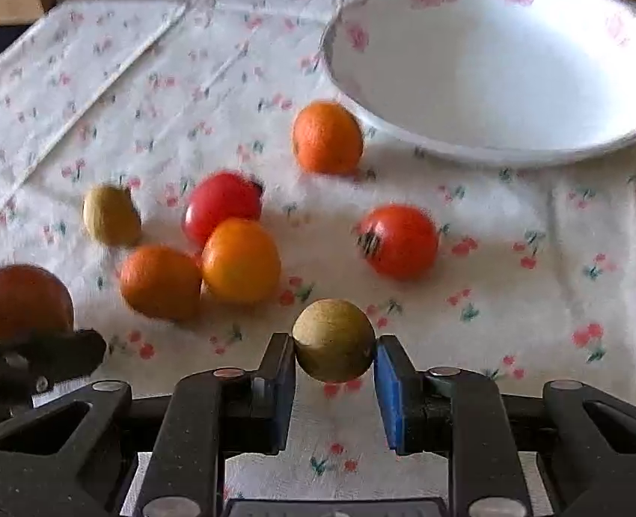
(1) Estimate the camera's range to the spot at (631, 491). Use mm. No need to be exact.
Solution: 54
(2) Checking: how far is the small brownish fruit @ (334, 340) from my camera right now, in mm? No need to be exact.
Solution: 143
(3) what is distance of the spot at (604, 233) to the camera
Use mm. No need to be exact.
Solution: 211
(4) Can you tell how far the spot at (43, 99) is from the camera, in mm? No need to be exact.
Solution: 320
(5) Can you tell how far the spot at (613, 262) is from the camera, in mm? No need to be exact.
Solution: 202
(6) what is distance of the spot at (609, 133) to the camera
Use mm. No need to be exact.
Solution: 229
(7) What is the depth value of the spot at (436, 378), in mm? No need to be exact.
Solution: 109
(8) Taking depth into account, what's the distance between the spot at (43, 99) and the spot at (631, 491), in mm? No need to be exact.
Solution: 366
